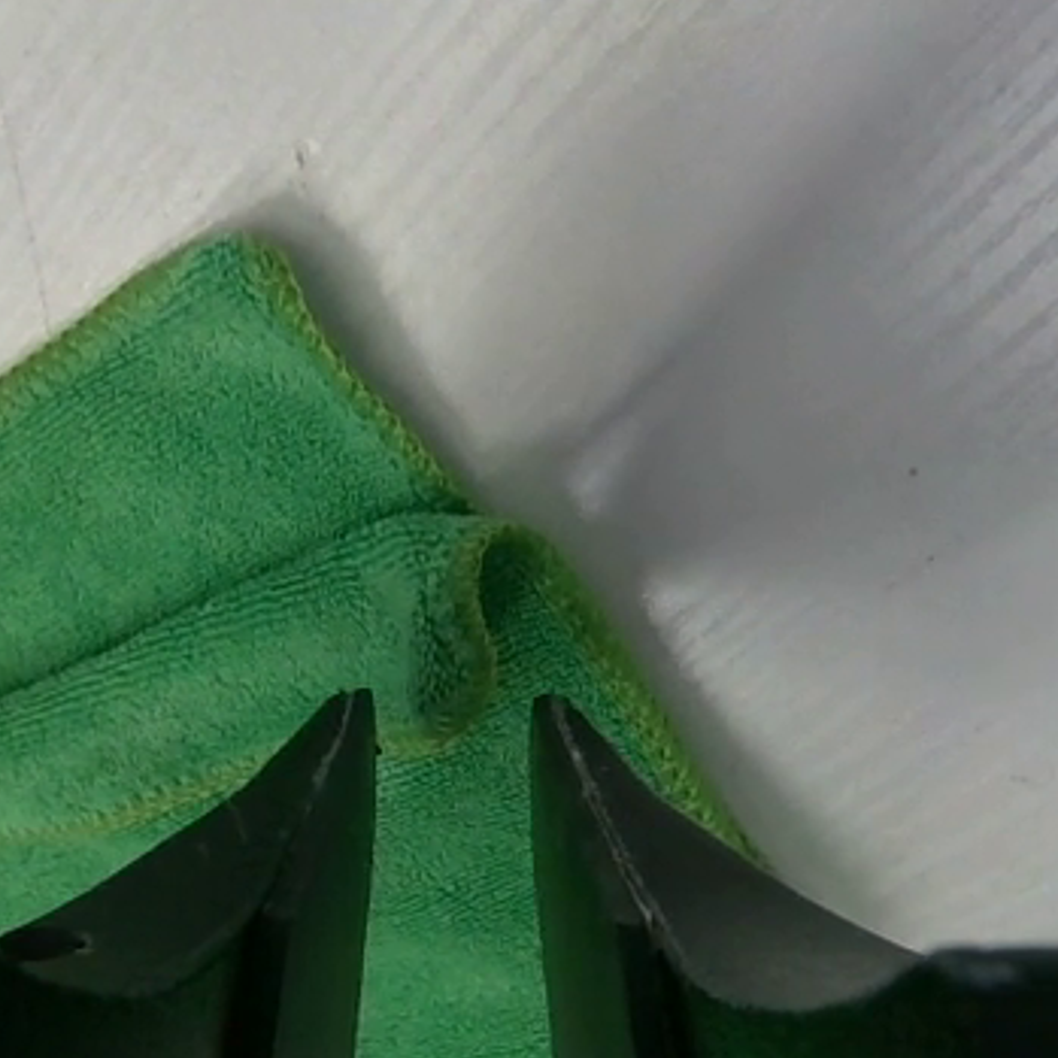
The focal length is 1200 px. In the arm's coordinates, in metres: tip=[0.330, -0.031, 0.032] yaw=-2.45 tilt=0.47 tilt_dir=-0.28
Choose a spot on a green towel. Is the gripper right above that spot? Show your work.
Green towel: pixel (471, 641)
Going straight down, the gripper lands at: (477, 670)
Offset right in the picture ≈ -0.001 m
Offset up in the picture ≈ 0.005 m
Picture right, in the arm's axes = (cos(yaw), sin(yaw)) = (cos(-2.45), sin(-2.45)) = (-0.770, -0.638)
Picture up, in the arm's axes = (-sin(yaw), cos(yaw)) = (0.638, -0.770)
Move = offset right × picture right + offset up × picture up = -0.001 × (-0.770, -0.638) + 0.005 × (0.638, -0.770) = (0.004, -0.003) m
New position = tip + move = (0.330, -0.031) + (0.004, -0.003) = (0.334, -0.034) m
Length of the move = √(0.004² + (-0.003)²) = 0.005 m
Lined up (within 0.02 m)? 0.005 < 0.02, so yes
